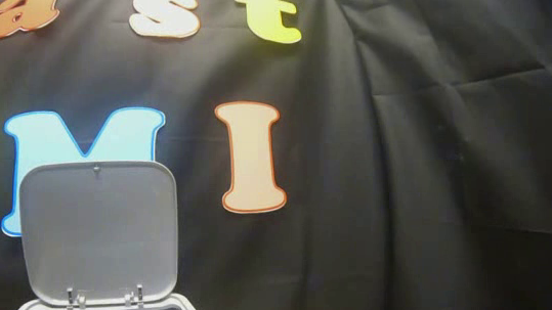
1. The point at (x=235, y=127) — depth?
Close to 30.1in.
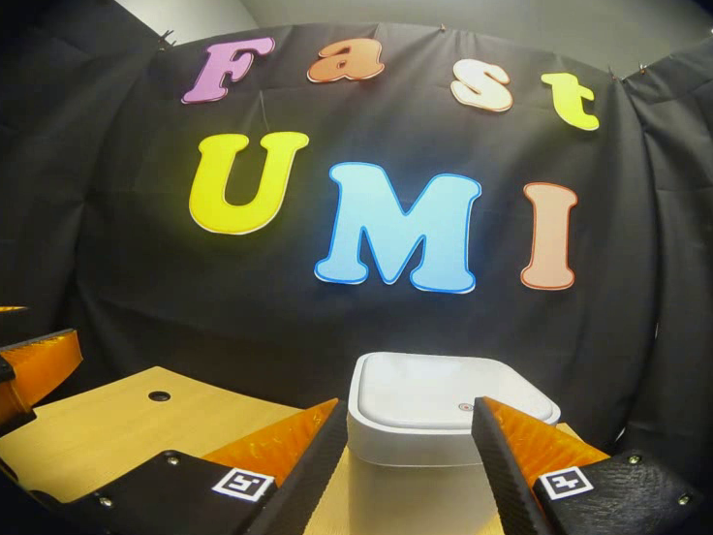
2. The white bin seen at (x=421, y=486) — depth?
Close to 8.1in.
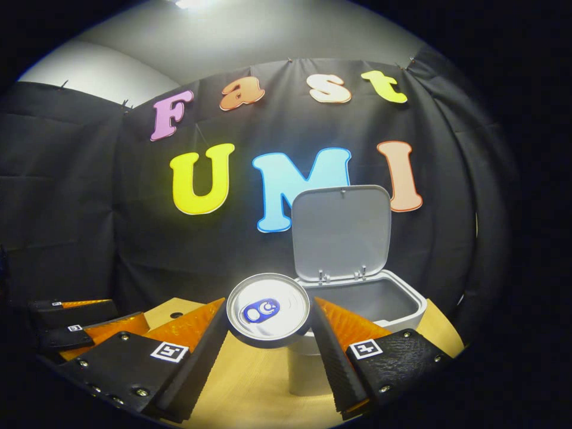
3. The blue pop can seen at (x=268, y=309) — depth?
Close to 4.7in.
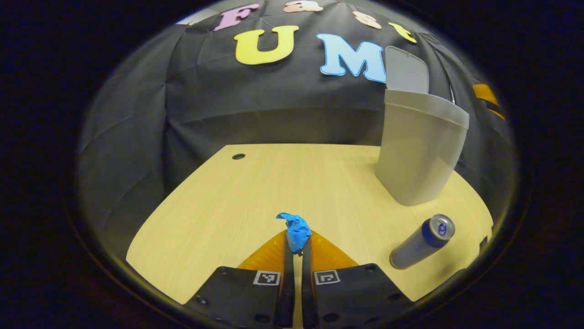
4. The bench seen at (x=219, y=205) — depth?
Close to 12.5in.
